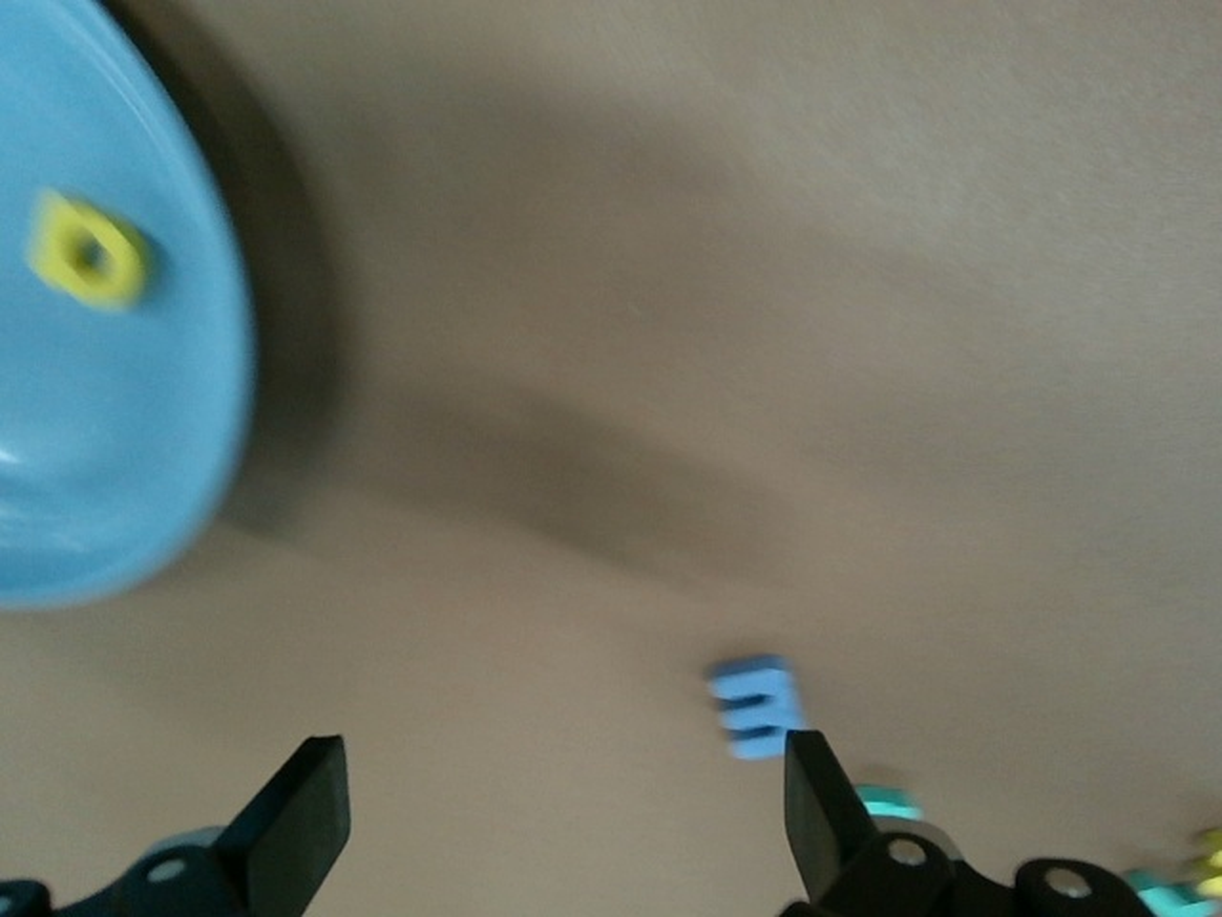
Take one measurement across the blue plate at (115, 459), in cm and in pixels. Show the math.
Physical size ~ 15.0 cm
Edge pixels: (127, 41), (127, 585)
Apparent size = 585 - 41 = 544 px
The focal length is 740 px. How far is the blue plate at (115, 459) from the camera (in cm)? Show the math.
Distance from the camera = focal length * physical size / apparent size = 740 * 15.0 / 544 = 20.4 cm
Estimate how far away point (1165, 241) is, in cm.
18.4
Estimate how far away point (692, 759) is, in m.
0.27
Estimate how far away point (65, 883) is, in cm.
32.3
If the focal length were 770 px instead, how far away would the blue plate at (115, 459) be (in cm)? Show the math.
Distance from the camera = focal length * physical size / apparent size = 770 * 15.0 / 544 = 21.2 cm
